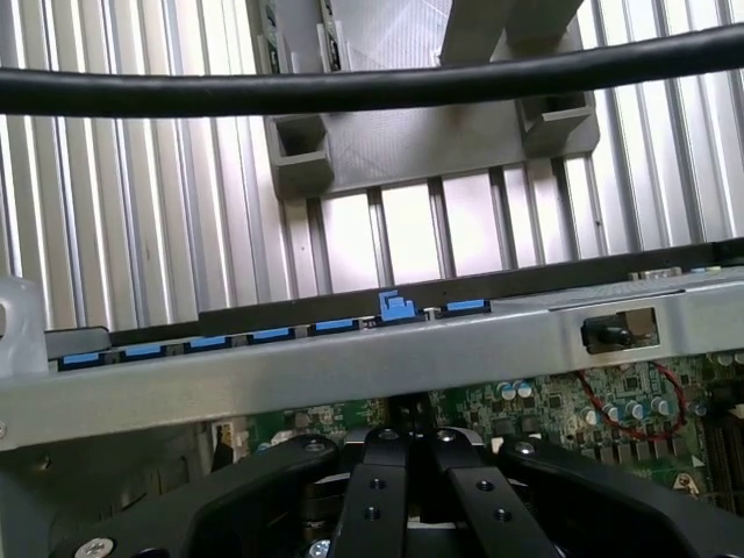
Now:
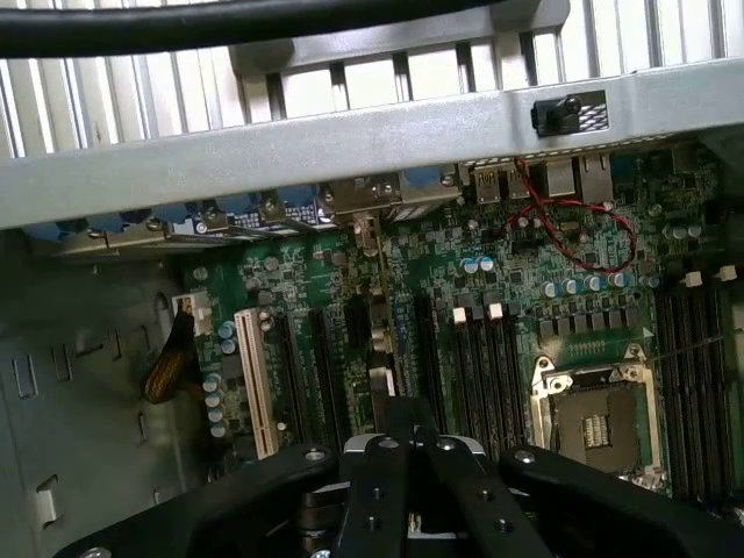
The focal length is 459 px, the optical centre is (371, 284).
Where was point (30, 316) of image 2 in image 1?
[83, 485]
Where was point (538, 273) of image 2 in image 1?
[578, 398]
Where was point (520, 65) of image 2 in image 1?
[552, 187]
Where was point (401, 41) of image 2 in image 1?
[436, 167]
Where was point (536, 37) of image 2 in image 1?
[567, 162]
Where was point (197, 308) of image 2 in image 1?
[235, 435]
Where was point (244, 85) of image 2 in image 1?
[285, 209]
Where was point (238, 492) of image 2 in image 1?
on the gripper
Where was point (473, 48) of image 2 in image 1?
[506, 172]
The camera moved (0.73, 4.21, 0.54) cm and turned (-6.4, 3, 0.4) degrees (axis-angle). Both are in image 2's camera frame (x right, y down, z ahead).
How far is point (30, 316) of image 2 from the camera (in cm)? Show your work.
In image 1: (83, 485)
Lens distortion: small
Without the rotation = (83, 485) rotated by (6.4, -3, -0.4) degrees = (63, 434)
Disparity in y = 434 − 316 = 118 px
Pixels from centre = 434 − 284 = 150 px
Depth = (focal length × move down − pixels from centre × move ahead) ÷ disparity = (459 × 4.21 − 150 × 0.54) ÷ 118 = (1932.39 − 81) ÷ 118 = 1851.39 ÷ 118 = 15.7 cm
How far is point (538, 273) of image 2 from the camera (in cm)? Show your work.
In image 1: (578, 398)
Lens distortion: small
Without the rotation = (578, 398) rotated by (6.4, -3, -0.4) degrees = (546, 342)
Disparity in y = 342 − 273 = 69 px
Pixels from centre = 342 − 284 = 58 px
Depth = (focal length × move down − pixels from centre × move ahead) ÷ disparity = (459 × 4.21 − 58 × 0.54) ÷ 69 = (1932.39 − 31.32) ÷ 69 = 1901.07 ÷ 69 = 27.6 cm
